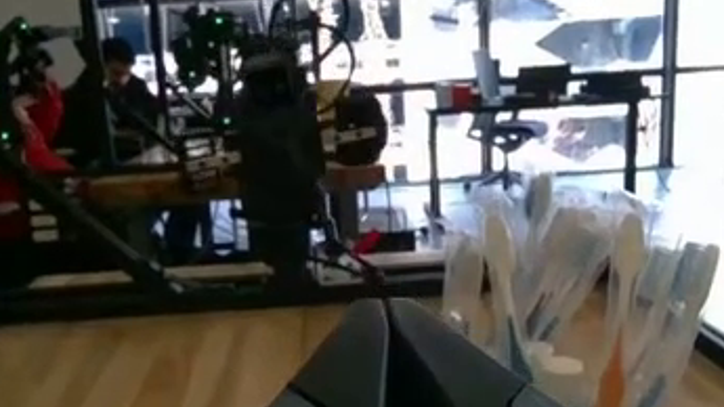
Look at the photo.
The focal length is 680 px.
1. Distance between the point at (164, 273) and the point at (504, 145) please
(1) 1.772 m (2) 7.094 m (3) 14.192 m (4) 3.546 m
(4)
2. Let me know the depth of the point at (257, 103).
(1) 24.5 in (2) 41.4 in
(1)
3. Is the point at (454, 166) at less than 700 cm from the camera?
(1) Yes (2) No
(1)
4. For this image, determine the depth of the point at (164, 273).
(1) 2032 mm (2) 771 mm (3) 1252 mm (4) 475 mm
(2)
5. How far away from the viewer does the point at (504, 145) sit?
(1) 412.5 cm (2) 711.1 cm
(1)
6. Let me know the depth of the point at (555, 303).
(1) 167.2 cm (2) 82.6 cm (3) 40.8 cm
(3)
